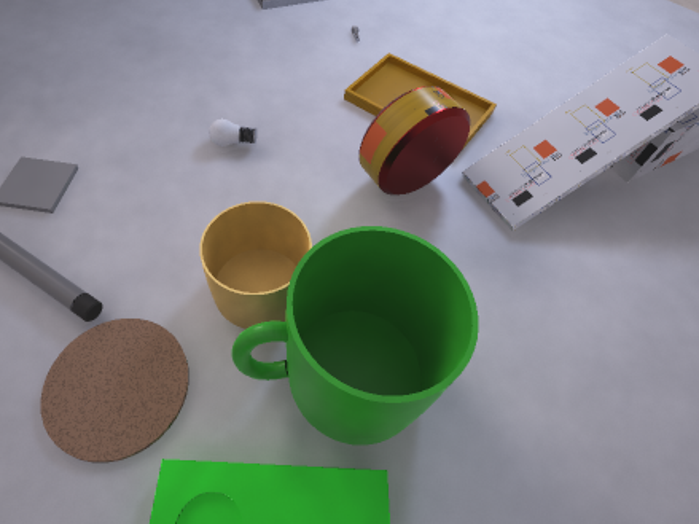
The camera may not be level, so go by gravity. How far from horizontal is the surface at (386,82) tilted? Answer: 0 deg
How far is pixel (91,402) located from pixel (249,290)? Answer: 12cm
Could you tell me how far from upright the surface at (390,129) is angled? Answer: 43 deg
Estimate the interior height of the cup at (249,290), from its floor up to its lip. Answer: 5cm
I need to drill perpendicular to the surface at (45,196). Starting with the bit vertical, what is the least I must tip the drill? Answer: 1 deg
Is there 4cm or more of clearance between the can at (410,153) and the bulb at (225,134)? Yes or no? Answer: yes
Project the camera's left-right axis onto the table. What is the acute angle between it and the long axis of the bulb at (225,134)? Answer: 2 deg
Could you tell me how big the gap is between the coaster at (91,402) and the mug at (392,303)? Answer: 4cm
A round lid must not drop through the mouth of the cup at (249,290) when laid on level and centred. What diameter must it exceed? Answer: 7cm
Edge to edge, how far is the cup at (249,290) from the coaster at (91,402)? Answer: 3cm
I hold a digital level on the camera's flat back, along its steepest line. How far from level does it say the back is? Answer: 32 deg
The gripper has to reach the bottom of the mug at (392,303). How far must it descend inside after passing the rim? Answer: 9cm
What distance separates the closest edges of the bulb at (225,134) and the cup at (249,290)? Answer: 10cm
